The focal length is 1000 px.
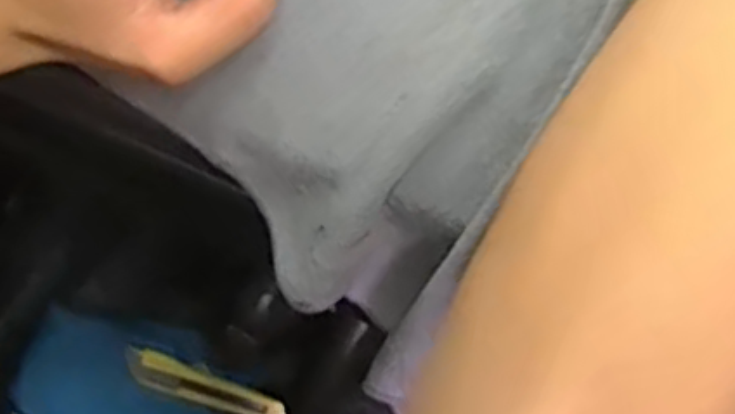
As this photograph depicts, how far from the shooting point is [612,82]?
0.260m

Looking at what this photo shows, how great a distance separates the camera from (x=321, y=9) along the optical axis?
0.325 meters

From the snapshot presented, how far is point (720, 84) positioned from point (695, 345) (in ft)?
0.209

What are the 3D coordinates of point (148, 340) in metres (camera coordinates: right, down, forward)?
(-0.205, 0.125, 0.933)

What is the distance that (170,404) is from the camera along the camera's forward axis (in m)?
0.925

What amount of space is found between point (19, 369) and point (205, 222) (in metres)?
0.225

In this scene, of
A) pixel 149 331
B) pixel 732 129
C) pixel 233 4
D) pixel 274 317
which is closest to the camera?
pixel 732 129

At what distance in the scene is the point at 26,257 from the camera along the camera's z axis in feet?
3.148

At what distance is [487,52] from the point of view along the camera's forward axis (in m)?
0.310

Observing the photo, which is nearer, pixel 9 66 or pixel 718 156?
pixel 718 156

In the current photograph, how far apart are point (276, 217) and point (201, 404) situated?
22.76 inches

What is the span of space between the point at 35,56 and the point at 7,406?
2.172 feet

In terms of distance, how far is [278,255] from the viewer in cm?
38.9

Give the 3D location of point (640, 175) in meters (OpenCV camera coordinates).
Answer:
(0.068, -0.008, 0.252)

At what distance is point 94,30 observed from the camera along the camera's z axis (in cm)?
30.3

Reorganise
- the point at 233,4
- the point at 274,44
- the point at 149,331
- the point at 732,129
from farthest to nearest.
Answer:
1. the point at 149,331
2. the point at 274,44
3. the point at 233,4
4. the point at 732,129

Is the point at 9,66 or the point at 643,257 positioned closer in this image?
the point at 643,257

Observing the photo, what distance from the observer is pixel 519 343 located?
26.0cm

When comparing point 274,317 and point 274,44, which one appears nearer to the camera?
point 274,44

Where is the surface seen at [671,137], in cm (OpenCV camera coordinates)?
(7.5, -1.7, 24.9)

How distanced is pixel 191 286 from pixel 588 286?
0.772 m

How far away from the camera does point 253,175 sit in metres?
0.379

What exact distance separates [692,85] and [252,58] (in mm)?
153
